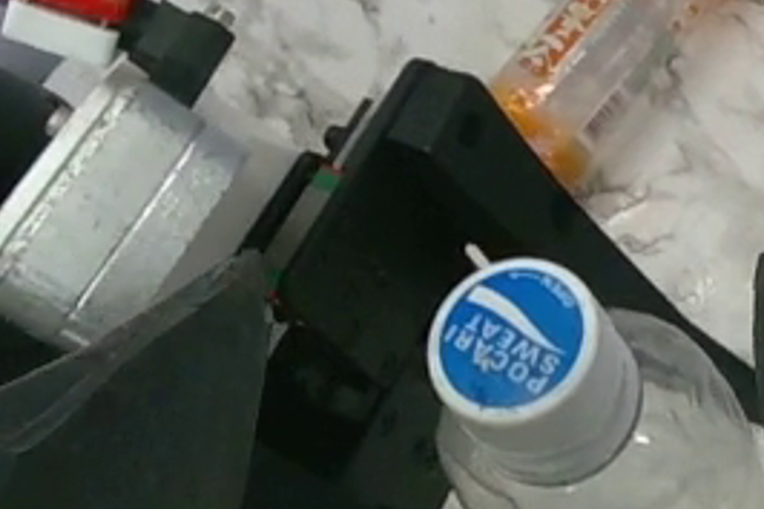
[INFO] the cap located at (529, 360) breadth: 3.9 cm
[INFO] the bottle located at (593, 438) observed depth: 18.6 cm
